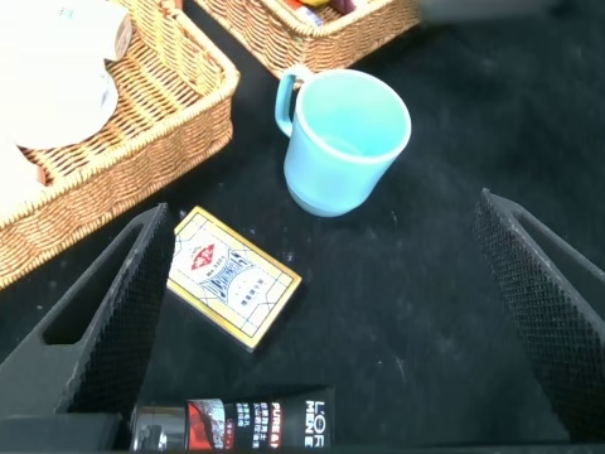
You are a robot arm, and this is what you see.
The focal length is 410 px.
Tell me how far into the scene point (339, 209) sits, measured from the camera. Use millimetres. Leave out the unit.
325
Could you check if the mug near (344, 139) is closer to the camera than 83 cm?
Yep.
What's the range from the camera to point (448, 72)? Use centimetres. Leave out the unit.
44.9
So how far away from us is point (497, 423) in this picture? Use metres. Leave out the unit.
0.290
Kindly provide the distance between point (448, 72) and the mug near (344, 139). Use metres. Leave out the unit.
0.195
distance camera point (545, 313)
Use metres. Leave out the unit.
0.090
